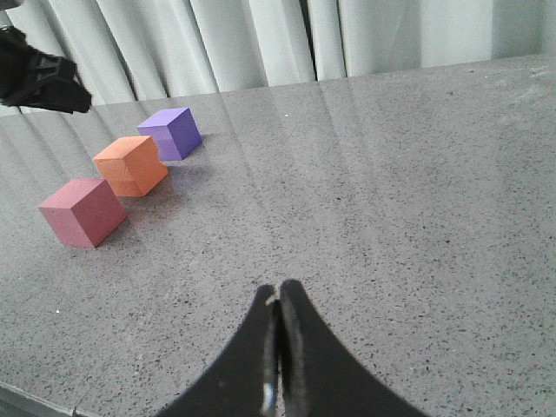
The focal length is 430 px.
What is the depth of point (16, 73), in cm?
41.6
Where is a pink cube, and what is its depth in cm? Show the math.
Location: (83, 212)
Edge pixels: (56, 232), (113, 193)
Apparent size = √((113 - 56)² + (232 - 193)²) = 69 px
Physical size ≈ 8.0 cm
Depth = focal length · physical size / apparent size = 430 · 8.0 / 69 = 49.9 cm
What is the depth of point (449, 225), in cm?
37.5
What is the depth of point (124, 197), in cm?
58.4
